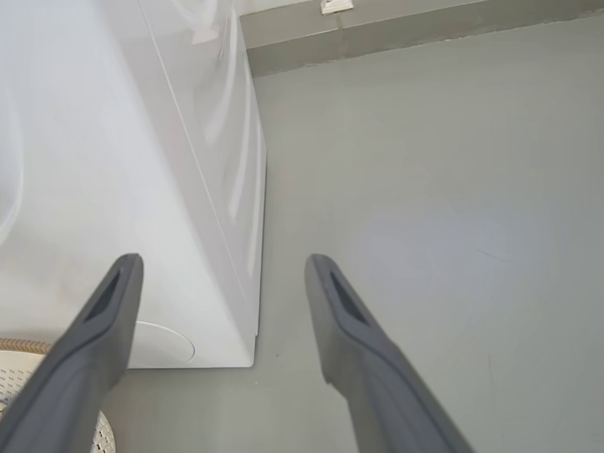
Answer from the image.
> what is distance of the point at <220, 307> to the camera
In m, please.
0.35 m
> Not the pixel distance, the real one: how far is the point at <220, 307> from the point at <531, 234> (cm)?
39 cm
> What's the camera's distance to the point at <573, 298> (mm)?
487 mm
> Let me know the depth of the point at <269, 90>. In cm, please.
88 cm
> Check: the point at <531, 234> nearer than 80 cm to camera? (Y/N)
Y
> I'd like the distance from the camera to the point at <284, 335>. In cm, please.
49 cm
